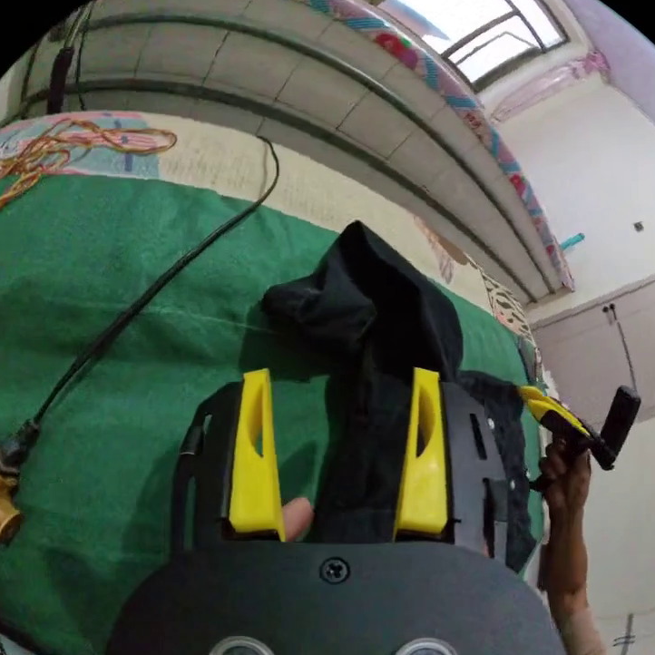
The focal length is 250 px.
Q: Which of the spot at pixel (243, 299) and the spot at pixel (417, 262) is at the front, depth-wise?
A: spot at pixel (243, 299)
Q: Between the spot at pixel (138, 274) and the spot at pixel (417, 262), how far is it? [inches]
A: 18.1
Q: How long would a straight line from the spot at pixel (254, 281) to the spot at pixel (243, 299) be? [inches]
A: 0.9
